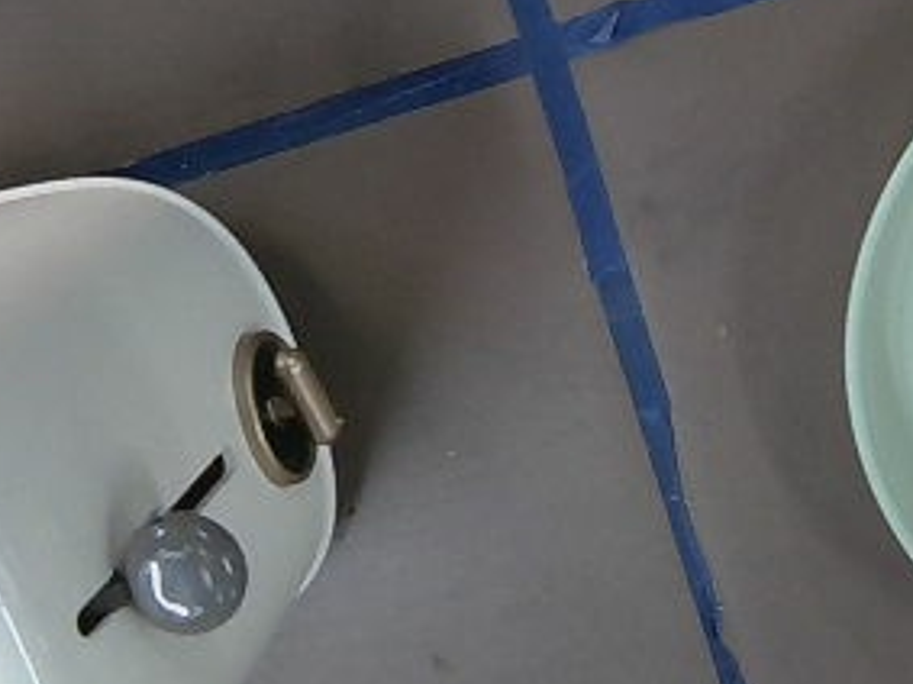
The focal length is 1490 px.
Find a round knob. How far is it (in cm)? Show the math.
Location: (182, 566)
Endpoints: (140, 527), (227, 614)
Size in the image = √((227 - 140)² + (614 - 527)²) = 123 px
Physical size ≈ 2.3 cm
Depth = focal length × physical size / size in the image = 1490 × 2.3 / 123 = 27.9 cm
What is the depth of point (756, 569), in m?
0.414
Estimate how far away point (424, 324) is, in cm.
40.9
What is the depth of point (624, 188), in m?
0.392
